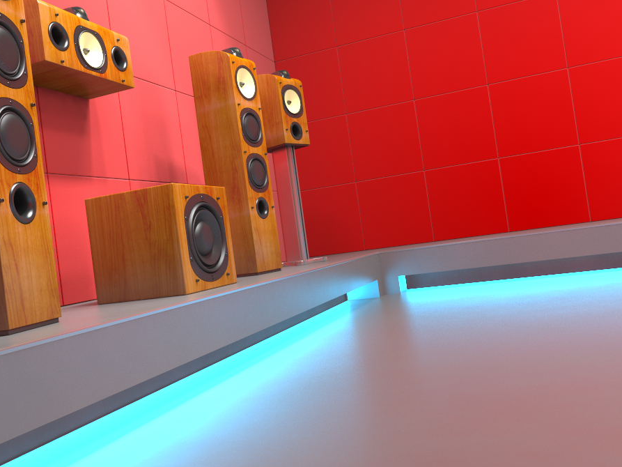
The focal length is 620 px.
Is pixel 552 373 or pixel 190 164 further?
pixel 190 164

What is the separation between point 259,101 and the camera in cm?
289

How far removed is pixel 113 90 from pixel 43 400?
1653 mm

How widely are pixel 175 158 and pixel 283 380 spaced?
178 centimetres

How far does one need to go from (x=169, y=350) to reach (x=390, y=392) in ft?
1.79

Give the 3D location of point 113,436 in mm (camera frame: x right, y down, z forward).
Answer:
(-432, 444, 1355)

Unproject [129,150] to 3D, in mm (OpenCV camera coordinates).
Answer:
(-825, -376, 2798)

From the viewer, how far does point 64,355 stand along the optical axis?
3.91ft

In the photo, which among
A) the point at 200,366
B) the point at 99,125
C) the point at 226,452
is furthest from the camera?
the point at 99,125

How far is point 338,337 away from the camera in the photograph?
2.29 meters

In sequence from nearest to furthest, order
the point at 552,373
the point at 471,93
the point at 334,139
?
the point at 552,373 < the point at 471,93 < the point at 334,139

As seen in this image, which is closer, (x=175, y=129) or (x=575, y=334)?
(x=575, y=334)

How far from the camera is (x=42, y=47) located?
204 centimetres

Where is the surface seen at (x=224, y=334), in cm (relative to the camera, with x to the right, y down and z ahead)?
(-25, 29, 179)

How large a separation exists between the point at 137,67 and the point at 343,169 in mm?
1923

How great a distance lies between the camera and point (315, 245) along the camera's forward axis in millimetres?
4601

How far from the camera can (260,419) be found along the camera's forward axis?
4.38 feet

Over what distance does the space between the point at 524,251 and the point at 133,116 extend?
2.14 m

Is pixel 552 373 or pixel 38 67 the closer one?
pixel 552 373

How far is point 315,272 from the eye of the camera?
257 centimetres

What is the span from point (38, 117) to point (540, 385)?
6.38 ft

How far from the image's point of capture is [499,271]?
359 centimetres

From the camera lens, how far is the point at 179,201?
1.99 metres
